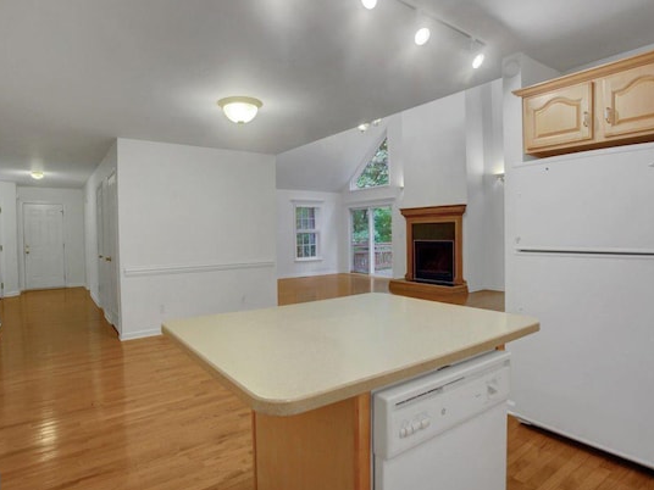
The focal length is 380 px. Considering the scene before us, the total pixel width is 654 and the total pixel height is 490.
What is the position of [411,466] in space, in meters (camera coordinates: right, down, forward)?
(0.23, 0.61, 1.07)

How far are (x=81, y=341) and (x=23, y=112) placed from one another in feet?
8.48

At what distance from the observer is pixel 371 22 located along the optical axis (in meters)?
2.12

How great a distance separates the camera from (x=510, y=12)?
2.14 meters

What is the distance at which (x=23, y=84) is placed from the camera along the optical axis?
8.99 ft

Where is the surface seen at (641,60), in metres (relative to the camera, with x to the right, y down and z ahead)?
(1.62, -0.96, 2.05)

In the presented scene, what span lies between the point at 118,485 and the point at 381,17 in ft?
9.14

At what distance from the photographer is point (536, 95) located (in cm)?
248

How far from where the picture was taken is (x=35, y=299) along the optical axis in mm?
7227

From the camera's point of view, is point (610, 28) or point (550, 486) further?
point (610, 28)

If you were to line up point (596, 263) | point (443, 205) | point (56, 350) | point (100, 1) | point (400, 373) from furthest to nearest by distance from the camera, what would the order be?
point (443, 205) → point (56, 350) → point (596, 263) → point (100, 1) → point (400, 373)

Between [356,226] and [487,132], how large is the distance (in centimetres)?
441

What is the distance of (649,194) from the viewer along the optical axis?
1.97m

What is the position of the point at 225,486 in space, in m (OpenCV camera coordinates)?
(-0.51, 1.20, 1.89)

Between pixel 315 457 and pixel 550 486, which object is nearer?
pixel 315 457

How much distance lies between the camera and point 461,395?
47.4 inches

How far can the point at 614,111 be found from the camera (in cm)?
217

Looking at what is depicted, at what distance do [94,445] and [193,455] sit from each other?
0.63 m

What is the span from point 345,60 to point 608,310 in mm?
2157

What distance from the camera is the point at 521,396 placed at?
251 centimetres

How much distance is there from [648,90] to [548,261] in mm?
1004

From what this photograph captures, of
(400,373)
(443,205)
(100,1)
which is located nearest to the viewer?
(400,373)

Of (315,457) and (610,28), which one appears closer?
(315,457)
